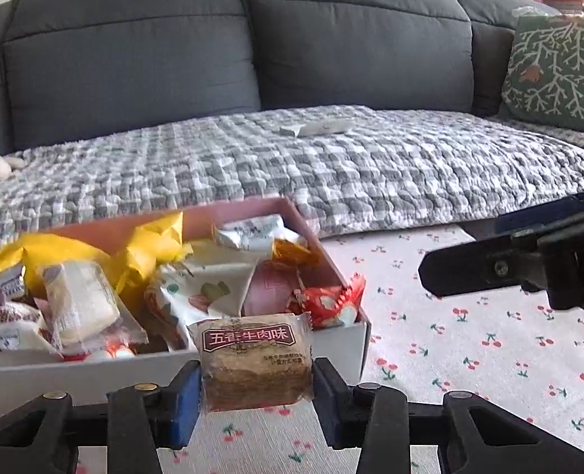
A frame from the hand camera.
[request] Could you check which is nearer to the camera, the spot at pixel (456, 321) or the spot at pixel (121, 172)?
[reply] the spot at pixel (456, 321)
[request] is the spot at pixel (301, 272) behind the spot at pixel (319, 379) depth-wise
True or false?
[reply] true
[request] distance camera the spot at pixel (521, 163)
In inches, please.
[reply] approx. 20.1 inches
